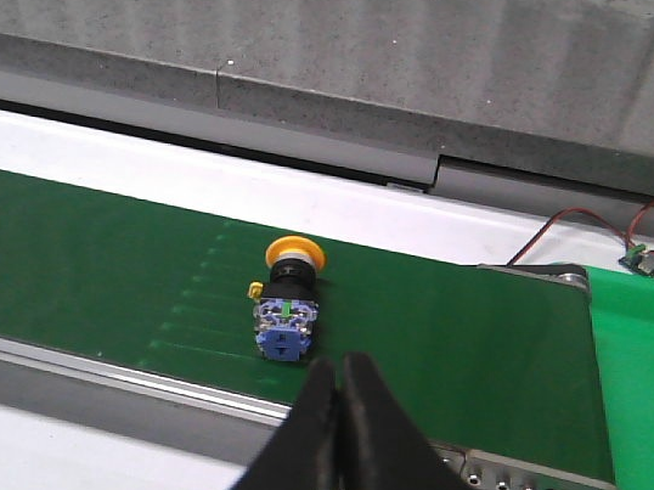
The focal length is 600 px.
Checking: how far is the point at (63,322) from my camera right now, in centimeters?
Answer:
36.1 centimeters
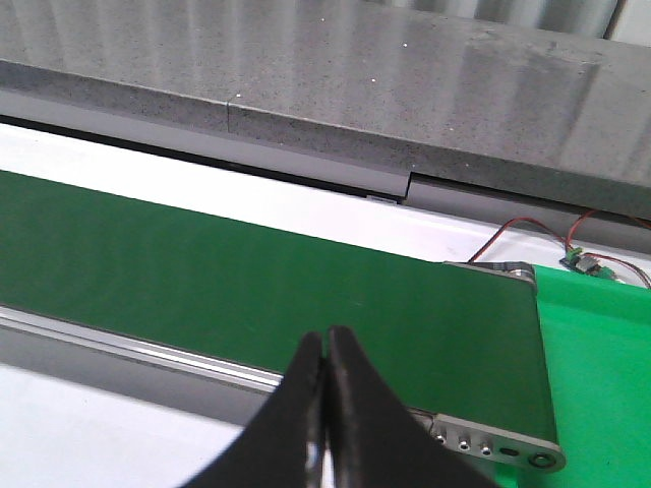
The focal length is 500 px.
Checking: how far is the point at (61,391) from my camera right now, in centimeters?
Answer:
38.3 centimeters
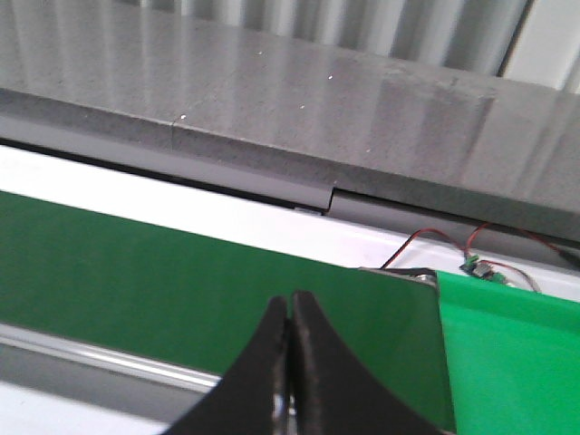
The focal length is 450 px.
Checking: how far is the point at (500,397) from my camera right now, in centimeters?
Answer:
41.4 centimeters
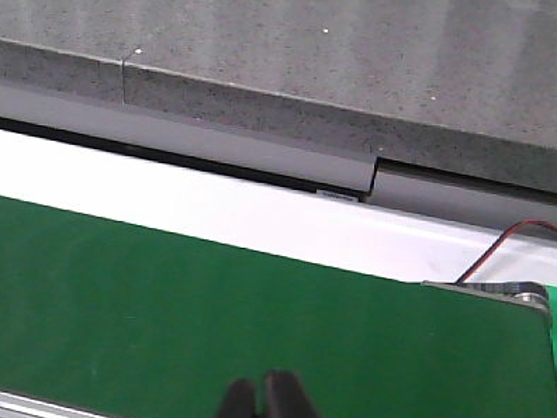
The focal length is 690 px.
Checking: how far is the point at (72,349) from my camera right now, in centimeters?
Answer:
35.8 centimeters
